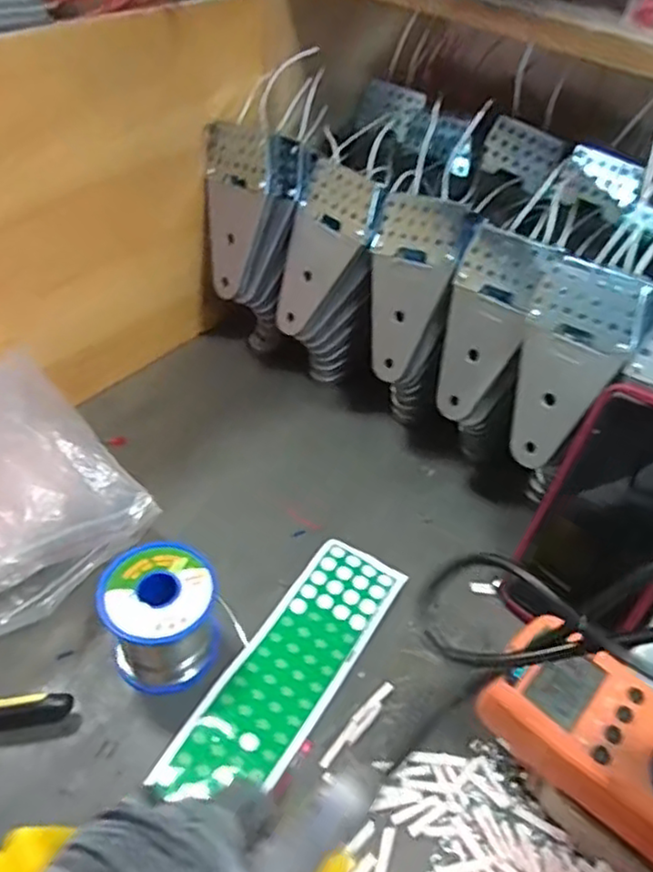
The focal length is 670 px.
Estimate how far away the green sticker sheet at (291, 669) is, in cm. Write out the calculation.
Edges: (355, 548), (174, 800)
Real span ≈ 19.3 cm
Span in pixels = √((355 − 174)² + (800 − 548)²) = 310 px
Depth = focal length × real span / span in pixels = 670 × 19.3 / 310 = 41.7 cm
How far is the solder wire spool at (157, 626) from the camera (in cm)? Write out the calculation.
Edges: (157, 541), (157, 693)
Real span ≈ 9.2 cm
Span in pixels = 693 − 541 = 152 px
Depth = focal length × real span / span in pixels = 670 × 9.2 / 152 = 40.6 cm
